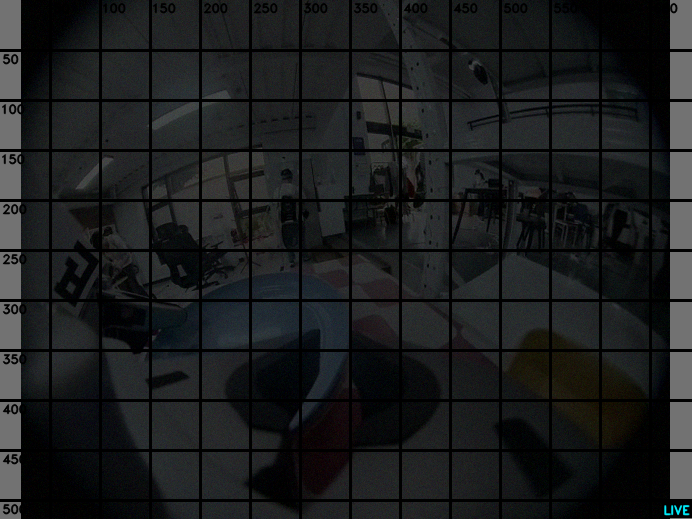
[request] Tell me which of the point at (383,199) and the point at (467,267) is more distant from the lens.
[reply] Farther: the point at (383,199)
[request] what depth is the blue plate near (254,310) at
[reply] It's roughly 0.6 feet from the lens.
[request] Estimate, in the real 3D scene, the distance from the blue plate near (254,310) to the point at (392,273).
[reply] Straight line: 4.9 feet.
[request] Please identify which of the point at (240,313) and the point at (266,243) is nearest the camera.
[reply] The point at (240,313), it seems.
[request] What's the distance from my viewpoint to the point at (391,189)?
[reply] I'd say 11.6 feet.
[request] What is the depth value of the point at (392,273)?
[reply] The depth is 5.0 feet.
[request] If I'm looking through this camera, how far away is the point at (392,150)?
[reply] The camera is 12.3 feet from the point at (392,150).
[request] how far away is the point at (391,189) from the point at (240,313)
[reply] Roughly 13.5 feet in a straight line.
